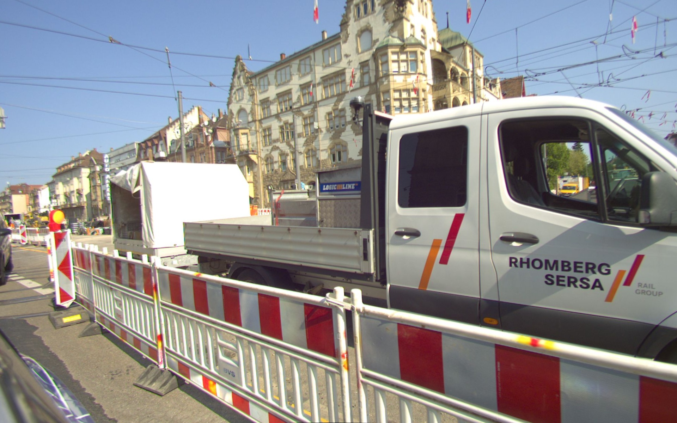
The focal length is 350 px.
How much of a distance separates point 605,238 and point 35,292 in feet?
31.5

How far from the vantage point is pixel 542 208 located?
2.41 metres

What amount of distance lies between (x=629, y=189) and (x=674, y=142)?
19.2 inches

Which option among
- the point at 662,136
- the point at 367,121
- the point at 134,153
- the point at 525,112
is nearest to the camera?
the point at 662,136

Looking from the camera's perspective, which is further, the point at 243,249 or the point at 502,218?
the point at 243,249

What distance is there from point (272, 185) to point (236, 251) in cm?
100

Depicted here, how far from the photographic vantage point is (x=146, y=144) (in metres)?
70.3

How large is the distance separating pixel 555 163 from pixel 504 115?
51cm

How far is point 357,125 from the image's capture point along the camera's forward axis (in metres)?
3.18

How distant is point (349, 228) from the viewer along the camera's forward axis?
137 inches

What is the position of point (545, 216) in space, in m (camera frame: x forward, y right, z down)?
(2.41, 1.45, 0.04)

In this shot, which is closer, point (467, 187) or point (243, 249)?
point (467, 187)

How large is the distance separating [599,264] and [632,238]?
0.23 metres

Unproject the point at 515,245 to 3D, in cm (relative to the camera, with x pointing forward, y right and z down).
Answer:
(251, 130, 24)

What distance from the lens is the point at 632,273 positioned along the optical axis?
2105 mm

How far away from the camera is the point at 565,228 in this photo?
232 cm

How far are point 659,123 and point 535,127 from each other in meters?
0.66

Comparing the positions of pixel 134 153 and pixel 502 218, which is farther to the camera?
pixel 134 153

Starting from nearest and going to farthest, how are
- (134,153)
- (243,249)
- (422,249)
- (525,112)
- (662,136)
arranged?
(662,136) < (525,112) < (422,249) < (243,249) < (134,153)

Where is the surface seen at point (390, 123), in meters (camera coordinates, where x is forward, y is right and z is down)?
(3.29, 0.54, -0.79)

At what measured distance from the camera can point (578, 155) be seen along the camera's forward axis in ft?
7.14

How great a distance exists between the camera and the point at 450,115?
2.89 metres

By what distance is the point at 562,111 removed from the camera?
2.31 m
